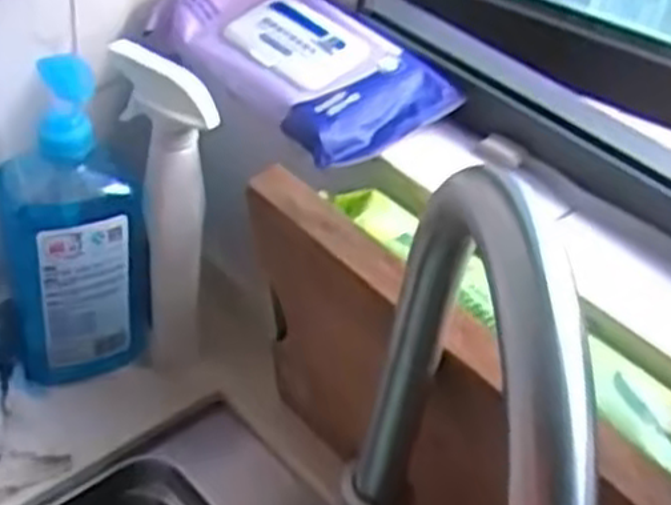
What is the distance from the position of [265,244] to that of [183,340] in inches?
7.29

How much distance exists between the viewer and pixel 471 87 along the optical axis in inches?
25.69

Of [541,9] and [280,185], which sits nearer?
[280,185]

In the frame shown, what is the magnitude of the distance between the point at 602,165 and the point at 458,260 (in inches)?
9.01

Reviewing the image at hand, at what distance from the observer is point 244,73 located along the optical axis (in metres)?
0.658

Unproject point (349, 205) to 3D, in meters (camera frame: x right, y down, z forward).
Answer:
(0.009, -0.030, 0.608)

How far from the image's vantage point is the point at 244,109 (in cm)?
66.1

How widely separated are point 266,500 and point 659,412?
0.495m

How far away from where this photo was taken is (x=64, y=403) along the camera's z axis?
74.1cm

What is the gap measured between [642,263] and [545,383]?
30.7 centimetres

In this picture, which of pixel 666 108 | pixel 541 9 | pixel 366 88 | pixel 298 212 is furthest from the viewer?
pixel 666 108

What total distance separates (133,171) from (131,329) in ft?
0.483

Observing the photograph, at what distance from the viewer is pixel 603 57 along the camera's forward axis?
85.4cm

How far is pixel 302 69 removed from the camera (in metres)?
0.650

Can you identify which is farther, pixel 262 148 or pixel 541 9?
pixel 541 9

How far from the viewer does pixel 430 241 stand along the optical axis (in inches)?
16.83

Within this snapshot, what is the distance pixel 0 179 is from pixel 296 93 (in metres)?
0.225

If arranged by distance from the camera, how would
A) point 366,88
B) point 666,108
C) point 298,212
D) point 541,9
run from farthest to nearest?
point 666,108
point 541,9
point 366,88
point 298,212

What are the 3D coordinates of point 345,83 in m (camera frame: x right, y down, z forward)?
(0.007, -0.115, 0.645)

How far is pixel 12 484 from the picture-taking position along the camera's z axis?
2.212 ft

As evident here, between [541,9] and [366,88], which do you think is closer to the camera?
[366,88]

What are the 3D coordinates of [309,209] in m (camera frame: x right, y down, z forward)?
(-0.015, -0.025, 0.569)

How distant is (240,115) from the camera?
2.165ft
